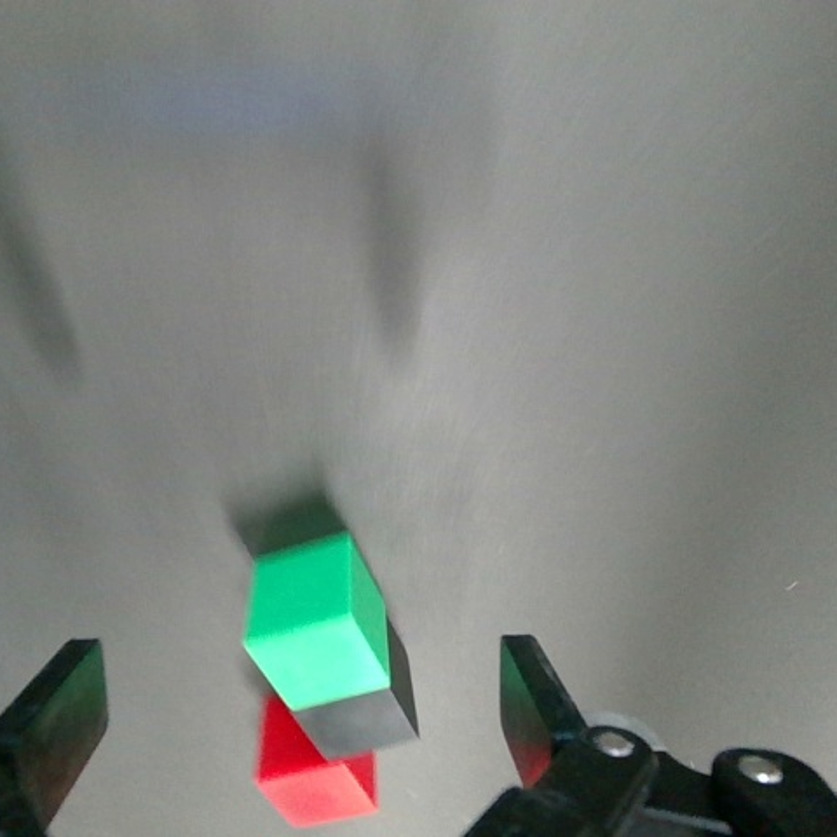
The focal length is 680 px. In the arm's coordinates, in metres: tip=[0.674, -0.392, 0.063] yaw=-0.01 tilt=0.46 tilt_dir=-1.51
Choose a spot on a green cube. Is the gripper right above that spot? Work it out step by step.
Green cube: at (316, 632)
Spot straight below the gripper: (306, 509)
Error right in the image ≈ 0.002 m
Error up in the image ≈ -0.013 m
Image right, in the arm's axes = (cos(yaw), sin(yaw)) = (cos(-0.01), sin(-0.01)) = (1.000, -0.010)
Image up, in the arm's axes = (-sin(yaw), cos(yaw)) = (0.010, 1.000)
Move = error right × image right + error up × image up = 0.002 × (1.000, -0.010) + (-0.013) × (0.010, 1.000) = (0.002, -0.013) m
Target = tip + move = (0.674, -0.392) + (0.002, -0.013) = (0.676, -0.405) m
Distance to move = √(0.002² + (-0.013)²) = 0.013 m
Lined up (within 0.02 m)? 0.013 < 0.02, so yes
